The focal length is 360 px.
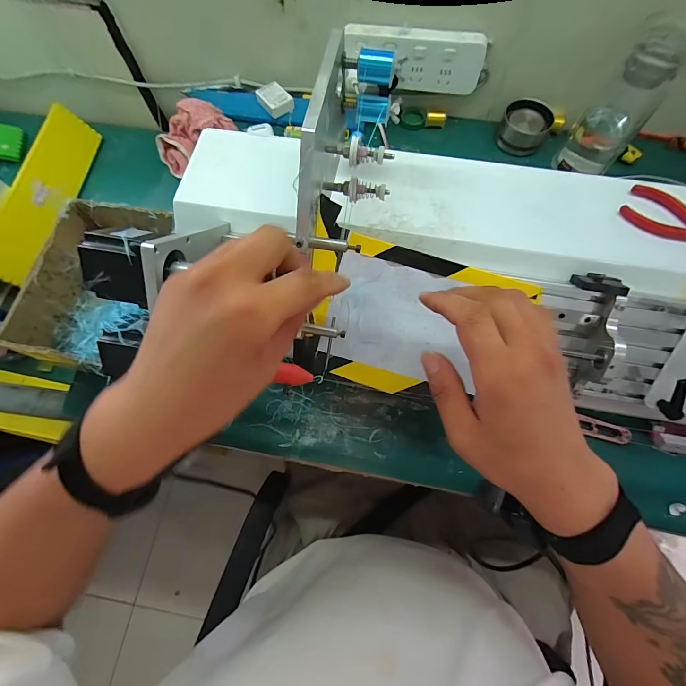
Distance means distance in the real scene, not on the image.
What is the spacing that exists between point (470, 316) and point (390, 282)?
0.129 metres

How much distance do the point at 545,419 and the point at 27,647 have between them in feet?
1.218

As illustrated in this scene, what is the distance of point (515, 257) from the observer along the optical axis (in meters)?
0.373

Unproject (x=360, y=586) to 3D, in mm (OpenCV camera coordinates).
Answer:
(16, 227, 331)

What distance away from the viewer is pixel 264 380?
240 mm

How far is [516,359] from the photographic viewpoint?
0.230 metres

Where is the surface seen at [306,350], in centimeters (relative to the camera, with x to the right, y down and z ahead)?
(-3.7, 0.8, 36.4)

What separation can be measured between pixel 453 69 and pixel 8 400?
2.628 ft

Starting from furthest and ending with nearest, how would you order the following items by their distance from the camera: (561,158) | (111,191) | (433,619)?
(111,191)
(561,158)
(433,619)

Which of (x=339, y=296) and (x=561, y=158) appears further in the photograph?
(x=561, y=158)

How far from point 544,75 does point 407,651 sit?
31.03 inches

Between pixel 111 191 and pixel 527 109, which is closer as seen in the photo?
pixel 527 109

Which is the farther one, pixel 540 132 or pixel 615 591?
pixel 540 132

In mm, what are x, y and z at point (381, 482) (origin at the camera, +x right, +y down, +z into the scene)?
(58, 214, 546)

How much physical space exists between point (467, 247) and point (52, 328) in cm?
50.8

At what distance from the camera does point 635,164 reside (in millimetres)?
570

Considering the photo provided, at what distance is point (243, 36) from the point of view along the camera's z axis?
1.864ft

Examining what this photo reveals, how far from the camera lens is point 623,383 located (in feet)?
1.318

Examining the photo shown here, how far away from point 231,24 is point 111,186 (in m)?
0.388

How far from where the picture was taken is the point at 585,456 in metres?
0.248

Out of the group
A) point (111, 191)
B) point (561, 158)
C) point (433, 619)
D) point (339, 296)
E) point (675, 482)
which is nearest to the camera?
point (433, 619)

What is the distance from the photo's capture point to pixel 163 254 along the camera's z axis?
11.29 inches

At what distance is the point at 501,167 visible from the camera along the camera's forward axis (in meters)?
0.400
